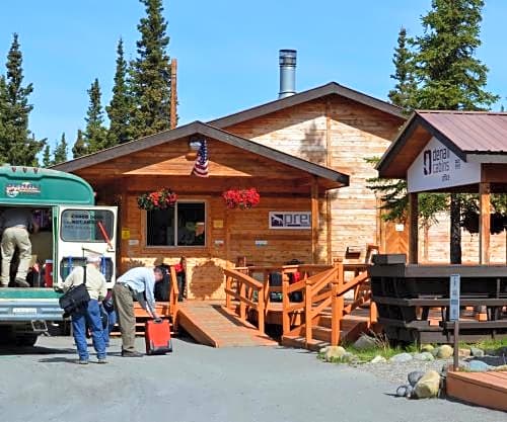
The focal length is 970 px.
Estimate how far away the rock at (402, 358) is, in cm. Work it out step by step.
Opposite edges: (389, 360), (412, 356)
True size ≈ 33.8 cm
Size in pixels = √((412 − 389)² + (360 − 356)²) = 23 px
Distance from the camera = focal length × true size ÷ size in pixels = 970 × 33.8 ÷ 23 = 1425.5 cm
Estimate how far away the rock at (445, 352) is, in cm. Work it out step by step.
Opposite edges: (436, 352), (453, 352)
True size ≈ 23.4 cm
Size in pixels = 453 − 436 = 17 px
Distance from the camera = focal length × true size ÷ size in pixels = 970 × 23.4 ÷ 17 = 1335.2 cm
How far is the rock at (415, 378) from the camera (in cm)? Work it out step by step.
Opposite edges: (422, 371), (410, 385)
True size ≈ 21.4 cm
Size in pixels = √((422 − 410)² + (385 − 371)²) = 18 px
Distance from the camera = focal length × true size ÷ size in pixels = 970 × 21.4 ÷ 18 = 1153.2 cm
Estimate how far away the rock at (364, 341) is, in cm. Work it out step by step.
Opposite edges: (352, 345), (377, 345)
True size ≈ 40.5 cm
Size in pixels = 377 − 352 = 25 px
Distance from the camera = focal length × true size ÷ size in pixels = 970 × 40.5 ÷ 25 = 1571.4 cm
